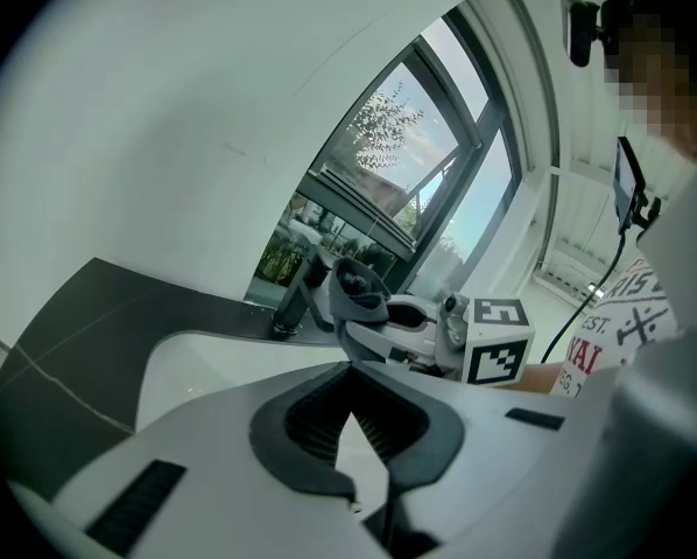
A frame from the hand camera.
Q1. What's the range from the camera to the point at 501,342? I need it in m.
A1. 0.117

Q2. What's the depth of the point at 225,239 in this frame? I need it in m.
A2. 0.292

Q3. Tell me how far into the scene the point at 250,201 sits, measured from the camera. I need it in m.
A3. 0.283

Q4. What's the distance from my viewpoint to the point at 387,146? I need it in m.
A4. 0.672

Q5. how far is it the point at 302,180 to the point at 225,239
I need it in m.
A5. 0.365

